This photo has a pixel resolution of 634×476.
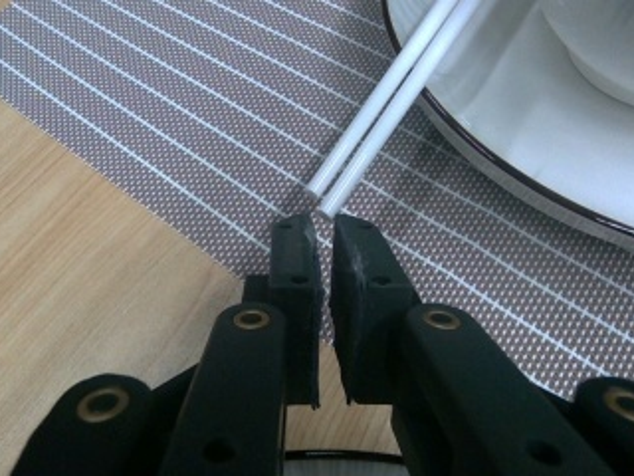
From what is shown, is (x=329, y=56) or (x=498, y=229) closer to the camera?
(x=498, y=229)

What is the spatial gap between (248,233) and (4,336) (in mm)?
83

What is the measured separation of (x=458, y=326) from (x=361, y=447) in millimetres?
57

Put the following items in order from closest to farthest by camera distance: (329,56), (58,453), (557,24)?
1. (58,453)
2. (557,24)
3. (329,56)

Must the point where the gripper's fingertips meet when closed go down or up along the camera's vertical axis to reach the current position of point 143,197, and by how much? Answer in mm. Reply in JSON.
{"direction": "up", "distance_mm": 22}

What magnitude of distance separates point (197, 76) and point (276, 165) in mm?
53

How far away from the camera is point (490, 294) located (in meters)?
0.130

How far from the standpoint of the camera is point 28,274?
0.134 m

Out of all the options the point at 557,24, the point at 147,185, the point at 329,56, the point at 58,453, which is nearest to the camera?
the point at 58,453

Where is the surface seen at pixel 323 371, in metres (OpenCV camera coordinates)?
(0.002, 0.036, 0.116)

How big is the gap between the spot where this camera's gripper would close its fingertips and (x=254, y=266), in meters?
0.028

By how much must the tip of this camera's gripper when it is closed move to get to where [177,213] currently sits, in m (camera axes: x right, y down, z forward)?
(-0.047, -0.016, 0.028)

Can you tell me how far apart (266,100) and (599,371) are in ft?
0.442

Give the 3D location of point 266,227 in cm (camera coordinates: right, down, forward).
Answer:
(-1.7, -0.4, 13.9)

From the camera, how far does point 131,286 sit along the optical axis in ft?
0.432

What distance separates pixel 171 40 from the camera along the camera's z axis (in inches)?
6.84

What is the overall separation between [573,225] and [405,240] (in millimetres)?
44

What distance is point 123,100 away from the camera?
162 mm

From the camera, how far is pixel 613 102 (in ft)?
0.480

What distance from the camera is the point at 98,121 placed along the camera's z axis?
6.21 inches

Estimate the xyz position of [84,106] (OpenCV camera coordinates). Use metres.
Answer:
(-0.091, -0.052, 0.161)

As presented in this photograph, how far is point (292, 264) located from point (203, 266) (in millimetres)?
56

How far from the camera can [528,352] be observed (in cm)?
12.3

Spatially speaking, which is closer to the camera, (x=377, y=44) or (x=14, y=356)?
(x=14, y=356)

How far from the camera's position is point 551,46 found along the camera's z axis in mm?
155

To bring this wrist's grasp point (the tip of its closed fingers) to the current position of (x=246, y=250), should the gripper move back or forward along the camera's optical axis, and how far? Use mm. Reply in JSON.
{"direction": "forward", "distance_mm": 22}

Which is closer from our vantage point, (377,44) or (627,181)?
(627,181)
